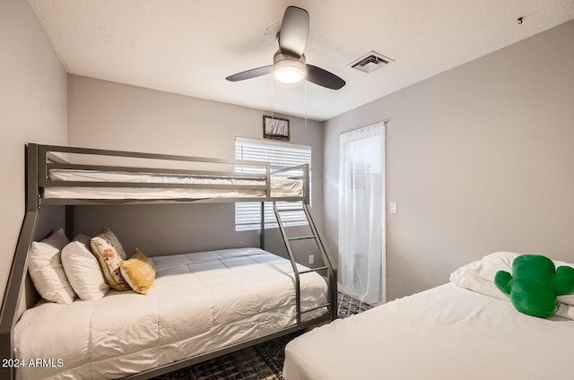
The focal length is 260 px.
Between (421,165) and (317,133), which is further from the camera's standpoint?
(317,133)

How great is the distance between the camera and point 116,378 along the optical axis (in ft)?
4.62

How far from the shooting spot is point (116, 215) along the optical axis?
2625 millimetres

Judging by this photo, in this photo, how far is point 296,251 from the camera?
3.69 m

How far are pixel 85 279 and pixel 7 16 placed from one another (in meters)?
1.48

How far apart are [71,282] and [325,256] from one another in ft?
5.98

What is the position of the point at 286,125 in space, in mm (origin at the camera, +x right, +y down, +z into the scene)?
(-6, -936, 3688)

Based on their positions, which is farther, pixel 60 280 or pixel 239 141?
pixel 239 141

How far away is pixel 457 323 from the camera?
54.2 inches

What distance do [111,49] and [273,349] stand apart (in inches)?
110

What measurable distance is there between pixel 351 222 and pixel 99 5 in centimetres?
313

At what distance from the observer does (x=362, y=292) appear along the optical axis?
10.5 feet

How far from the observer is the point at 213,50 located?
2.07 metres

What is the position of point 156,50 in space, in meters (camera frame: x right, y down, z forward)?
(-1.05, -1.13, 2.07)

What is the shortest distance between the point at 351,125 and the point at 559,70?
1.99 metres

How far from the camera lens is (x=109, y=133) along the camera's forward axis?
8.58 ft

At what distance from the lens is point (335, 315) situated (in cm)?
221

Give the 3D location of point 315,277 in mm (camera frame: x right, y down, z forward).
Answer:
(242, 750, 2197)

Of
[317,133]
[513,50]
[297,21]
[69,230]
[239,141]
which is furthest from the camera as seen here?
[317,133]

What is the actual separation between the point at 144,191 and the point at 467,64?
2.84 meters

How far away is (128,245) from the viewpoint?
2686mm

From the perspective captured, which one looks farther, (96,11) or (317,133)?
(317,133)

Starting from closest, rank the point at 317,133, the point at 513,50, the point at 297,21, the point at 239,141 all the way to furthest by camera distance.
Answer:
the point at 297,21, the point at 513,50, the point at 239,141, the point at 317,133
